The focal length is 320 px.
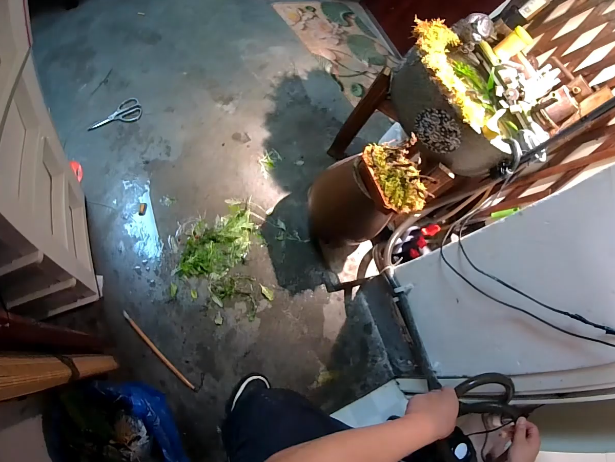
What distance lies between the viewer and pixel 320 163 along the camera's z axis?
0.99 meters

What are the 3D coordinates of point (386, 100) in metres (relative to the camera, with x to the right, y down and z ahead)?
(0.199, -0.349, 0.770)

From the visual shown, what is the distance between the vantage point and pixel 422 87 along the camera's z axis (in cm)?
57.2

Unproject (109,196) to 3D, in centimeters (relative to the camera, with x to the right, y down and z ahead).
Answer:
(-54.3, -9.2, 73.1)

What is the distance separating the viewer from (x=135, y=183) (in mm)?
770

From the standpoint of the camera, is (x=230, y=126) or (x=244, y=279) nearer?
(x=244, y=279)

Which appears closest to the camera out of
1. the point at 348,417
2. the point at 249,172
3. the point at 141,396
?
the point at 141,396

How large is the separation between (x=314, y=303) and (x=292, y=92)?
722mm

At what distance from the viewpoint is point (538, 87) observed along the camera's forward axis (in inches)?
22.96

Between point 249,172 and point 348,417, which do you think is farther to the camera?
point 249,172

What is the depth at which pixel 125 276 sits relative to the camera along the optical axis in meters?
0.69

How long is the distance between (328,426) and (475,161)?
0.59 m

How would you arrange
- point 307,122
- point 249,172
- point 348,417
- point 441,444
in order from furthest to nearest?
point 307,122
point 249,172
point 348,417
point 441,444

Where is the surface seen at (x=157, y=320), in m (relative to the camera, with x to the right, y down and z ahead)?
(-0.369, 0.206, 0.677)

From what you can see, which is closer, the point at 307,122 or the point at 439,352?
the point at 439,352

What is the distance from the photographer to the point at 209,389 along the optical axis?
670 mm

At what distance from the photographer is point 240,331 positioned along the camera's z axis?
29.06 inches

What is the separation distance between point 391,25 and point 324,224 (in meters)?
1.36

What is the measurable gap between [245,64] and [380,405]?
1.22m

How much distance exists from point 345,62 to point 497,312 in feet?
3.84

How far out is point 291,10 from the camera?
1.25 meters

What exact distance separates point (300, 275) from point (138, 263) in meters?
0.43

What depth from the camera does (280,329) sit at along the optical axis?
769 millimetres
